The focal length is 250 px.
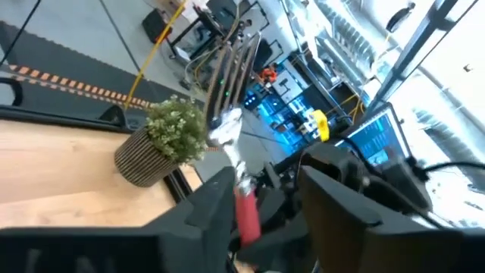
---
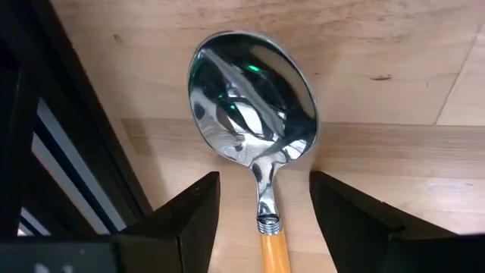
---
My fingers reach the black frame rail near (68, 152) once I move 88 millimetres to the left, 13 millimetres up and 3 millimetres forward.
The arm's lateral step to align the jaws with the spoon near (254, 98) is 7 millimetres to the left.
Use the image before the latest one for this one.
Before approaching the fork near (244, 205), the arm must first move 10 millimetres to the left and 38 millimetres down.
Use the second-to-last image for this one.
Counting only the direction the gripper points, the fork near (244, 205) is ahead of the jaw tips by 37 millimetres.
